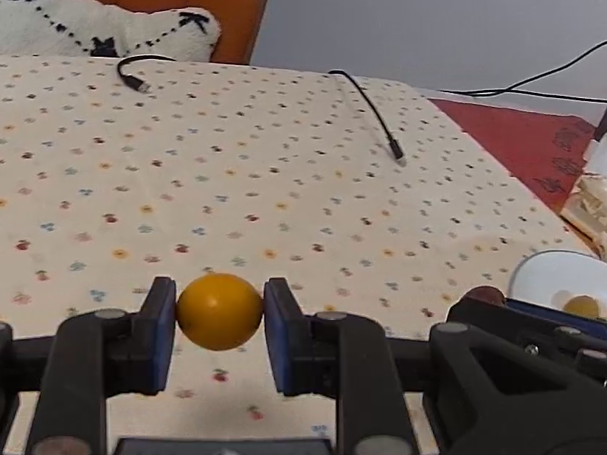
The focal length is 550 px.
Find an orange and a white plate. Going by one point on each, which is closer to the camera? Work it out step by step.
Orange: at (219, 308), depth ~ 14.1 cm
White plate: at (546, 279), depth ~ 31.3 cm
Compare the depths: 14.1 < 31.3
Closer to the camera: orange
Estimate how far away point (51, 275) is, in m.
0.26
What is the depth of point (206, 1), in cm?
85.7
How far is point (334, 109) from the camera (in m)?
0.54
